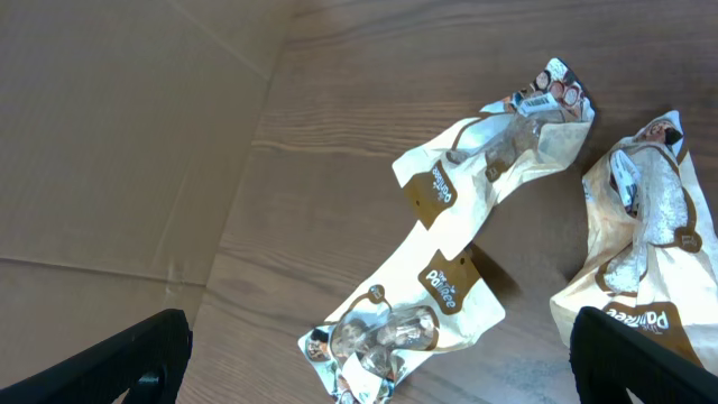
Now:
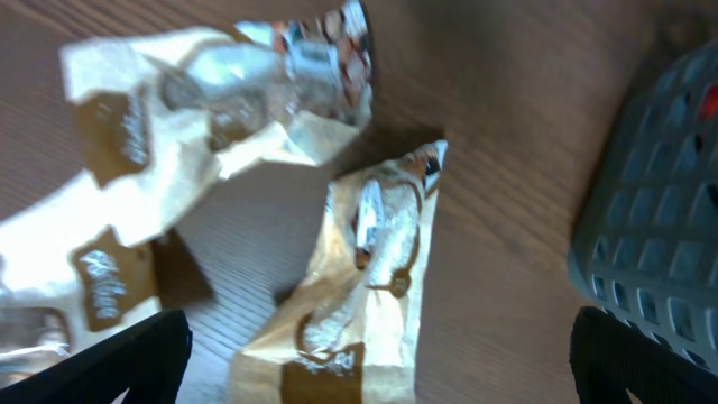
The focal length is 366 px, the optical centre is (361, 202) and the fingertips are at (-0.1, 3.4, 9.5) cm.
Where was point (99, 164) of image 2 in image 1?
[425, 213]
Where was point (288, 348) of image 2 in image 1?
[595, 290]
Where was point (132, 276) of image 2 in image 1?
[460, 276]
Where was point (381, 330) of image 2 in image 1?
[688, 287]
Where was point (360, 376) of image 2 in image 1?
[684, 335]
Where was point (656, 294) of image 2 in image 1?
out of view
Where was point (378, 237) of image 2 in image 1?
[642, 196]
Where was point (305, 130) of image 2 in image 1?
[549, 139]
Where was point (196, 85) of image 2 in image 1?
[465, 152]
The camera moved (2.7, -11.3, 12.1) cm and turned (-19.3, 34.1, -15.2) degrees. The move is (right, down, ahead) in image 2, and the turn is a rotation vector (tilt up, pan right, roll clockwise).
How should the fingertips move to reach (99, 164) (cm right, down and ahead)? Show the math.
Same point in image 1: (425, 213)
Lens distortion: small
Without the rotation = (425, 213) rotated by (19.3, -34.1, 15.2) degrees = (208, 66)
Disparity in x = 208 − 99 = 109 px
Pixels from centre = 208 − 361 = -153 px
Depth = (focal length × move right − pixels from centre × move ahead) ÷ disparity = (366 × 2.7 − (-153) × 12.1) ÷ 109 = (988.2 − (-1851.3)) ÷ 109 = 2839.5 ÷ 109 = 26.1 cm
Right of the camera ≈ -19.0 cm
Down from the camera ≈ -2.8 cm
From the fingertips = (right, down, depth) − fingertips = (-19.0, -2.8, 26.1) − (-0.1, 3.4, 9.5) = (-18.9, -6.2, 16.6) cm
Would the fingertips close on that exact spot? no
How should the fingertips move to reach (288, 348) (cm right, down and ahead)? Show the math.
Same point in image 1: (595, 290)
Lens distortion: small
Without the rotation = (595, 290) rotated by (19.3, -34.1, 15.2) degrees = (339, 181)
Disparity in y = 181 − 348 = -167 px
Pixels from centre = 181 − 202 = -21 px
Depth = (focal length × move down − pixels from centre × move ahead) ÷ disparity = (366 × (-11.3) − (-21) × 12.1) ÷ (-167) = (-4135.8 − (-254.1)) ÷ (-167) = -3881.7 ÷ (-167) = 23.2 cm
Right of the camera = (x − centre x) × depth ÷ focal length = (288 − 361) × 23.2 ÷ 366 = -4.6 cm
Down from the camera = (y − centre y) × depth ÷ focal length = (348 − 202) × 23.2 ÷ 366 = 9.3 cm
From the fingertips = (right, down, depth) − fingertips = (-4.6, 9.3, 23.2) − (-0.1, 3.4, 9.5) = (-4.5, 5.9, 13.7) cm
Would the fingertips close on that exact spot? no
